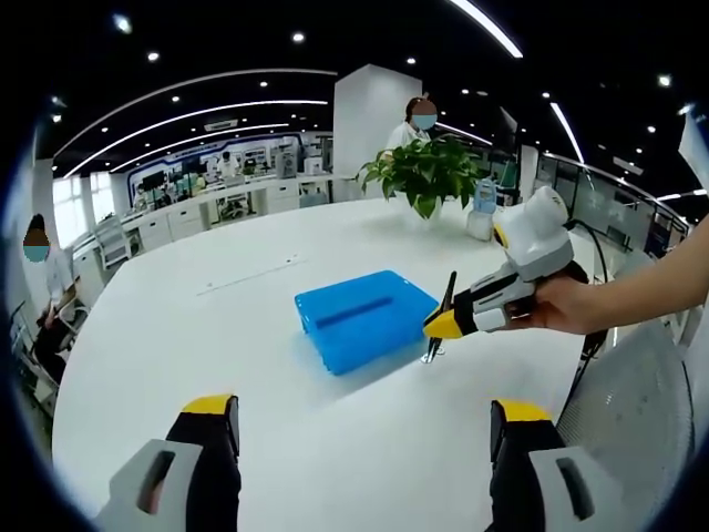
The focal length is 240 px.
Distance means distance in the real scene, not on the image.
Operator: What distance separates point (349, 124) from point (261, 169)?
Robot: They're about 2.982 m apart.
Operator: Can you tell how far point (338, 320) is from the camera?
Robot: Somewhere near 0.348 m.
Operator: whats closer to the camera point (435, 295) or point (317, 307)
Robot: Point (317, 307), by the look of it.
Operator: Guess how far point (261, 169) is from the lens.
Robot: It's roughly 4.593 m from the lens.
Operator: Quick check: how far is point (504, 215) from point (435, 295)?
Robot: Estimated: 0.251 m.
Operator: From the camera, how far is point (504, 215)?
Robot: About 0.185 m from the camera.
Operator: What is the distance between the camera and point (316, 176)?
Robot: About 2.738 m from the camera.
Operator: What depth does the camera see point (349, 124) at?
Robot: The depth is 2.677 m.
